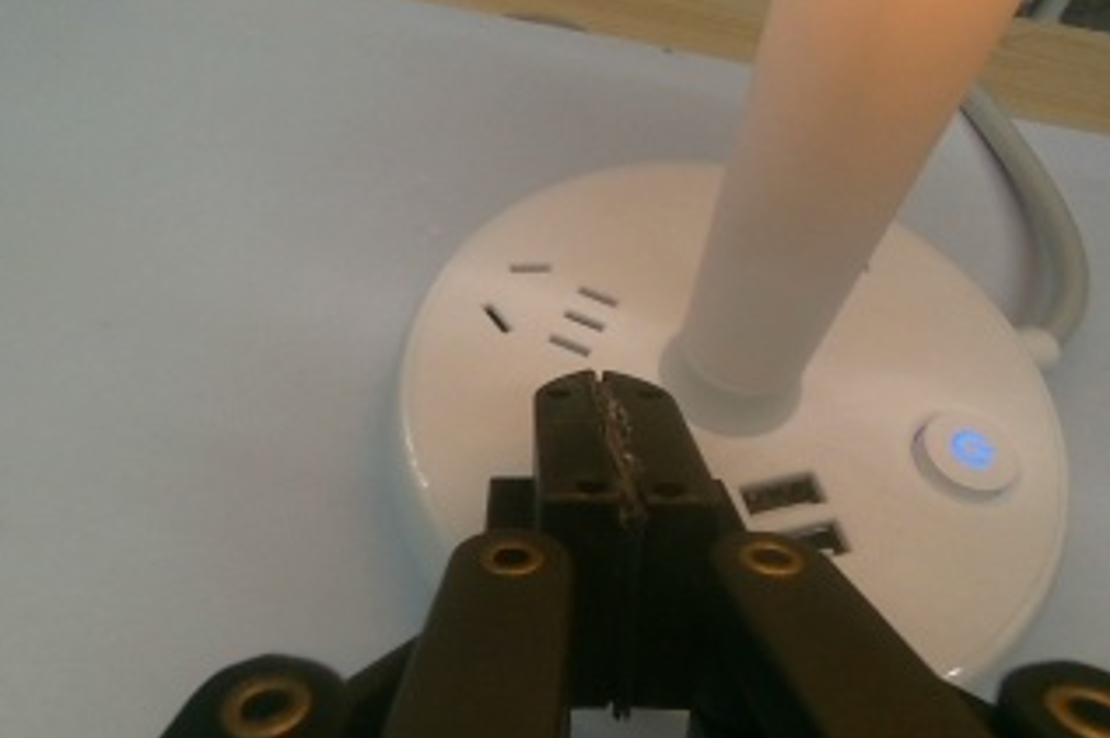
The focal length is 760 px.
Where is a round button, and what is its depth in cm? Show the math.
Location: (961, 445)
Edges: (915, 454), (1013, 454)
Apparent size = 1013 - 915 = 98 px
True size: about 1.7 cm
Distance from the camera = focal length * true size / apparent size = 760 * 1.7 / 98 = 13.2 cm
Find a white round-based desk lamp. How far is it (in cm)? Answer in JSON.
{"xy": [737, 285], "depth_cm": 10.9}
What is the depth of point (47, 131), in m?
0.213
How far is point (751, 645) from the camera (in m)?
0.062
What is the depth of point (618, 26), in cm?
28.1
